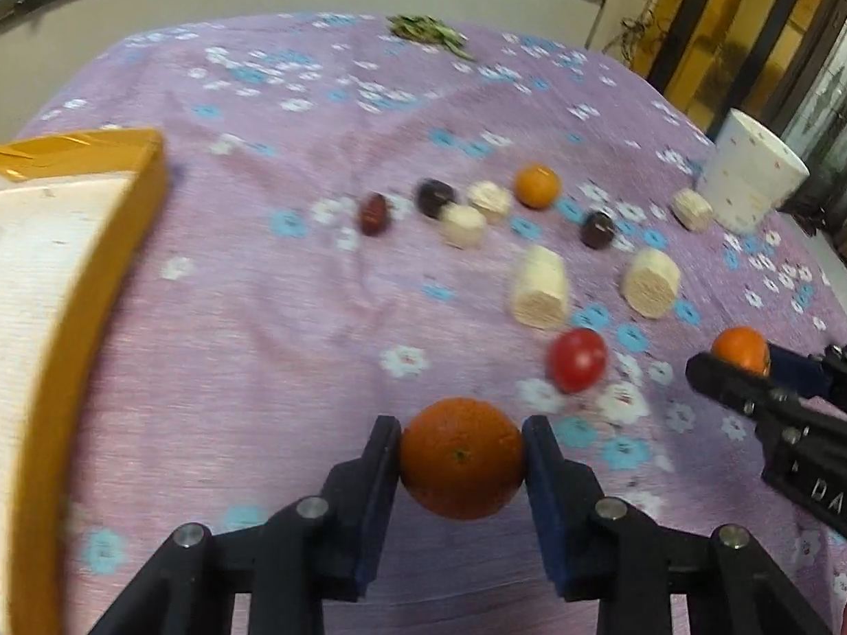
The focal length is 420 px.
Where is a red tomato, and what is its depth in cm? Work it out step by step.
Location: (577, 360)
Endpoints: (551, 382), (602, 336)
Size in the image = √((602 - 551)² + (382 - 336)²) = 69 px
Actual size ≈ 3.3 cm
Distance = focal length × actual size / size in the image = 420 × 3.3 / 69 = 20.1 cm
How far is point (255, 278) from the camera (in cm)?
20.1
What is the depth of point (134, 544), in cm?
11.1
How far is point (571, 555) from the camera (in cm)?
6.8
